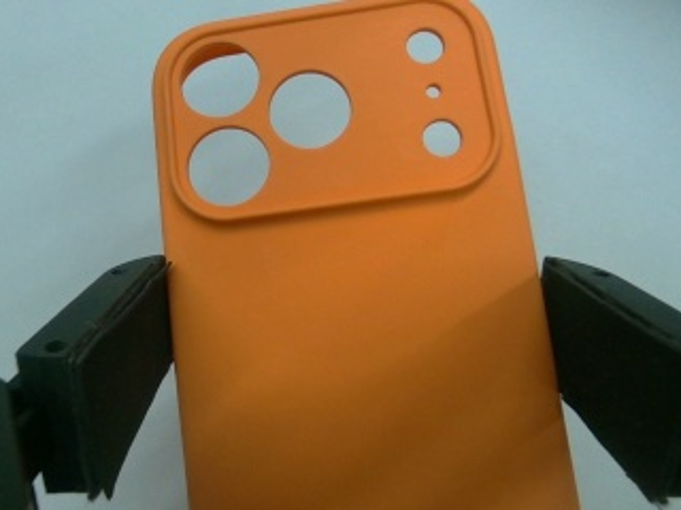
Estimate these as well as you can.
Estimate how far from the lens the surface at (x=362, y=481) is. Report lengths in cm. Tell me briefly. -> The z-distance from the camera to the surface at (x=362, y=481) is 8.3 centimetres.
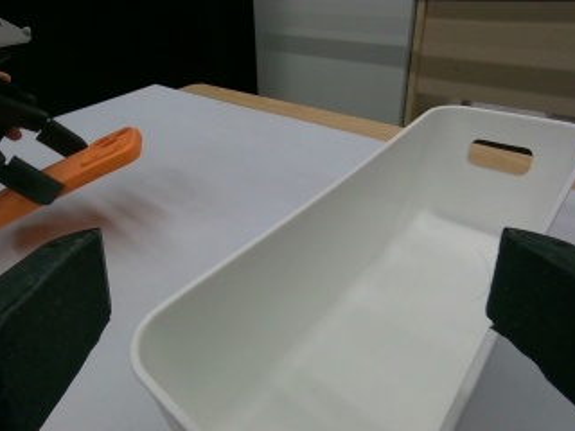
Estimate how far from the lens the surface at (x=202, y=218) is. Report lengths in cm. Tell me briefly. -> The z-distance from the camera to the surface at (x=202, y=218) is 35.5 centimetres.
